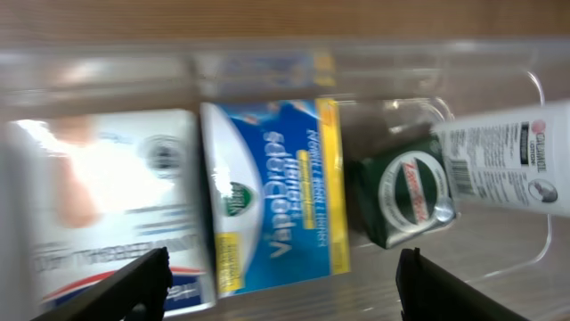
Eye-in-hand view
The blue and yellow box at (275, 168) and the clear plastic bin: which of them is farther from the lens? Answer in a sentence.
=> Ranking the blue and yellow box at (275, 168) and the clear plastic bin by depth, the farther comes out as the clear plastic bin.
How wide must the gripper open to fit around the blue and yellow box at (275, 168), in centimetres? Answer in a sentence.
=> The estimated width of the blue and yellow box at (275, 168) is 7.9 centimeters.
